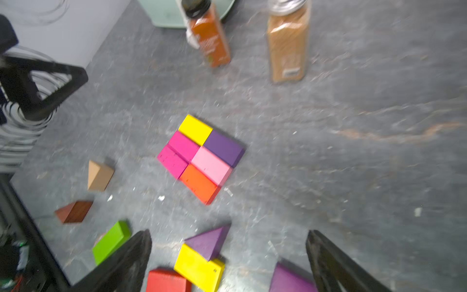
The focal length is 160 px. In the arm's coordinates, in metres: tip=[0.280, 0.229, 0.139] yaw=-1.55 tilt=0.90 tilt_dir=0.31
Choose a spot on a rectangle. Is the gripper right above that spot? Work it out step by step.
Rectangle: pixel (208, 163)
Where the gripper would land: (263, 226)
Error right in the picture ≈ -0.073 m
Error up in the picture ≈ 0.080 m
Picture right, in the arm's axes = (cos(yaw), sin(yaw)) = (cos(-1.55), sin(-1.55)) = (0.021, -1.000)
Picture up, in the arm's axes = (-sin(yaw), cos(yaw)) = (1.000, 0.021)
Move = error right × picture right + error up × picture up = -0.073 × (0.021, -1.000) + 0.080 × (1.000, 0.021) = (0.078, 0.075) m
New position = tip + move = (0.280, 0.229) + (0.078, 0.075) = (0.358, 0.304) m
Length of the move = √(0.078² + 0.075²) = 0.108 m
Lined up (within 0.02 m)? 0.108 ≥ 0.02, so no
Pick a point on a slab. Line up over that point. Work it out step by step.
Slab: pixel (221, 145)
Where the gripper would land: (263, 226)
Error right in the picture ≈ -0.053 m
Error up in the picture ≈ 0.104 m
Picture right, in the arm's axes = (cos(yaw), sin(yaw)) = (cos(-1.55), sin(-1.55)) = (0.021, -1.000)
Picture up, in the arm's axes = (-sin(yaw), cos(yaw)) = (1.000, 0.021)
Move = error right × picture right + error up × picture up = -0.053 × (0.021, -1.000) + 0.104 × (1.000, 0.021) = (0.103, 0.055) m
New position = tip + move = (0.280, 0.229) + (0.103, 0.055) = (0.383, 0.284) m
Length of the move = √(0.103² + 0.055²) = 0.117 m
Lined up before moving (within 0.02 m)? 0.117 ≥ 0.02, so no
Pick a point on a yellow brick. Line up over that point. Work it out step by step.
Yellow brick: pixel (202, 272)
Where the gripper would land: (263, 226)
Error right in the picture ≈ -0.076 m
Error up in the picture ≈ -0.048 m
Picture right, in the arm's axes = (cos(yaw), sin(yaw)) = (cos(-1.55), sin(-1.55)) = (0.021, -1.000)
Picture up, in the arm's axes = (-sin(yaw), cos(yaw)) = (1.000, 0.021)
Move = error right × picture right + error up × picture up = -0.076 × (0.021, -1.000) + (-0.048) × (1.000, 0.021) = (-0.050, 0.075) m
New position = tip + move = (0.280, 0.229) + (-0.050, 0.075) = (0.230, 0.304) m
Length of the move = √((-0.050)² + 0.075²) = 0.090 m
Lined up before moving (within 0.02 m)? 0.090 ≥ 0.02, so no
